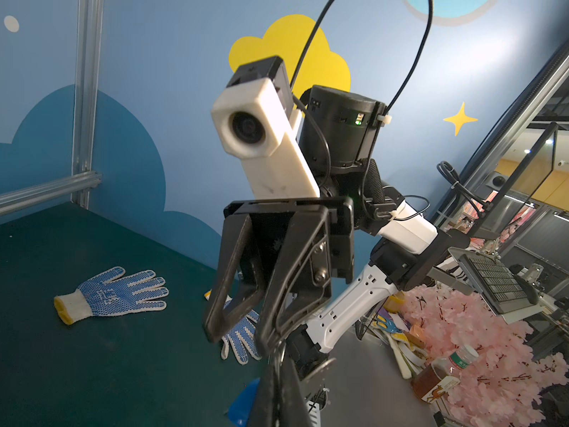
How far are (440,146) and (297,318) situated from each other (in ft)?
2.183

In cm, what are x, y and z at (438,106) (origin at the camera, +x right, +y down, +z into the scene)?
(36.6, -23.3, 61.6)

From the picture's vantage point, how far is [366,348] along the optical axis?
0.757m

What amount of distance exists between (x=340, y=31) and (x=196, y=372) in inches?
29.95

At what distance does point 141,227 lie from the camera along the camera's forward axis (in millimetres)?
771

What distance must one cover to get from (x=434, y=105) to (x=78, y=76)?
880mm

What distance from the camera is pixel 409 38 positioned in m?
0.580

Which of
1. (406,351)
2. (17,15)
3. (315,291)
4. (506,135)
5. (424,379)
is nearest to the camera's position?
(315,291)

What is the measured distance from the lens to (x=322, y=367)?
450mm

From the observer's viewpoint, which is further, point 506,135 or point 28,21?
point 506,135

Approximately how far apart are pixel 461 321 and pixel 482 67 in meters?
0.689

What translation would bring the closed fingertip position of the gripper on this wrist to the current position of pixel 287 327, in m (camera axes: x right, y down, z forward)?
(0.006, 0.006, 0.053)

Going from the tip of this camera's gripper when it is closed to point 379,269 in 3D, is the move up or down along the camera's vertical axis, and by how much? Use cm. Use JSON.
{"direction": "down", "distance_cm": 4.3}

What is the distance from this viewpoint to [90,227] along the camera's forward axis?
664 millimetres

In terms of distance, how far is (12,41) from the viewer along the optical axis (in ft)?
1.555

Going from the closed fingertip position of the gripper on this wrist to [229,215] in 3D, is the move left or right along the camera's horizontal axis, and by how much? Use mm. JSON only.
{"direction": "left", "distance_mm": 39}

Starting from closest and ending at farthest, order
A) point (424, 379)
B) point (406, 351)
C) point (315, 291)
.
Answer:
point (315, 291) < point (424, 379) < point (406, 351)

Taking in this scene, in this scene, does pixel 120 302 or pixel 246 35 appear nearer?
pixel 120 302

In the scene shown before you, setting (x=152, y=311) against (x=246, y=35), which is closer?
(x=152, y=311)

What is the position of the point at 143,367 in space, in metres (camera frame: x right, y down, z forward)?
(-0.275, 0.279, 0.429)

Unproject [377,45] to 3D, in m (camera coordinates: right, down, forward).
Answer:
(0.208, -0.348, 0.587)

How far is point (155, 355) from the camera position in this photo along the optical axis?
45.7 centimetres

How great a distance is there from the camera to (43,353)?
0.377m

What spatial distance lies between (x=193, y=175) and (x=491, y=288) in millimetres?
816

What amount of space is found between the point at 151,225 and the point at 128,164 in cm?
18.5

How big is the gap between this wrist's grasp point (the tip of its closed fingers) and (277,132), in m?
0.113

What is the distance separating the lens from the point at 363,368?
2.243 feet
